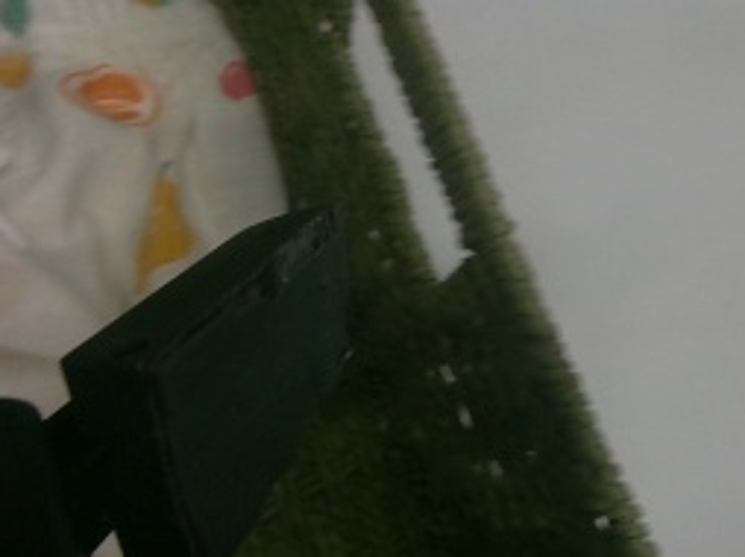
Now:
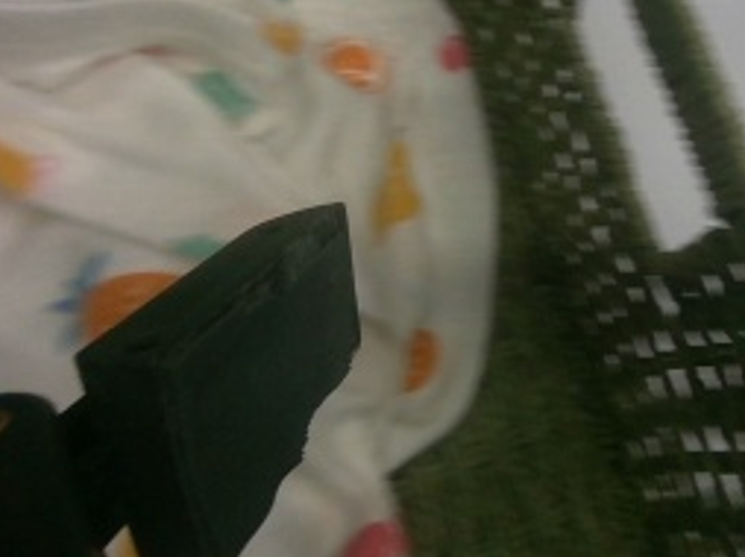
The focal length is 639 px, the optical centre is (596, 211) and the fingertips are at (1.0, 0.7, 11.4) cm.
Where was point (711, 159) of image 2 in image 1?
[454, 189]
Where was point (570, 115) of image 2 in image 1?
[350, 145]
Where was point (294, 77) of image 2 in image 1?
[32, 111]
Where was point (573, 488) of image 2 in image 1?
[375, 531]
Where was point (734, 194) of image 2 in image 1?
[473, 225]
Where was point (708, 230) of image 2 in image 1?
[462, 261]
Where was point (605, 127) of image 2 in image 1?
[381, 157]
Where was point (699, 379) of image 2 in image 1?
[475, 412]
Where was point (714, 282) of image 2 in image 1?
[471, 314]
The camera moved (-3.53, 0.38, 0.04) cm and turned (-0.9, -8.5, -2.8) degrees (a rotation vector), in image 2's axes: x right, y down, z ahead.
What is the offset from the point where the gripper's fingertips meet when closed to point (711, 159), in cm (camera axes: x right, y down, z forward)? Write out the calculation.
Match in image 1: (454, 189)
Lens distortion: small
Corrected for the turn = (454, 189) rotated by (0.9, 8.5, 2.8) degrees = (552, 175)
Parallax in x = 552 − 711 = -159 px
Pixels from centre = 552 − 596 = -44 px
Depth = (focal length × move right − pixels from centre × move ahead) / parallax = (639 × (-3.53) − (-44) × 0.04) / (-159) = (-2255.67 − (-1.76)) / (-159) = -2253.91 / (-159) = 14.2 cm
Right of the camera = (x − centre x) × depth / focal length = (711 − 596) × 14.2 / 639 = 2.6 cm
Down from the camera = (y − centre y) × depth / focal length = (159 − 211) × 14.2 / 639 = -1.2 cm
Offset = (right, down, depth) − fingertips = (2.6, -1.2, 14.2) − (1.0, 0.7, 11.4) = (1.6, -1.9, 2.8) cm
Between the fingers? no
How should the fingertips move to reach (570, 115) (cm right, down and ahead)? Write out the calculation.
Match in image 1: (350, 145)
Lens distortion: small
Corrected for the turn = (350, 145) rotated by (0.9, 8.5, 2.8) degrees = (457, 129)
Parallax in x = 457 − 570 = -113 px
Pixels from centre = 457 − 596 = -139 px
Depth = (focal length × move right − pixels from centre × move ahead) / parallax = (639 × (-3.53) − (-139) × 0.04) / (-113) = (-2255.67 − (-5.56)) / (-113) = -2250.11 / (-113) = 19.9 cm
Right of the camera = (x − centre x) × depth / focal length = (570 − 596) × 19.9 / 639 = -0.8 cm
Down from the camera = (y − centre y) × depth / focal length = (115 − 211) × 19.9 / 639 = -3.0 cm
Offset = (right, down, depth) − fingertips = (-0.8, -3.0, 19.9) − (1.0, 0.7, 11.4) = (-1.8, -3.7, 8.5) cm
Between the fingers? no
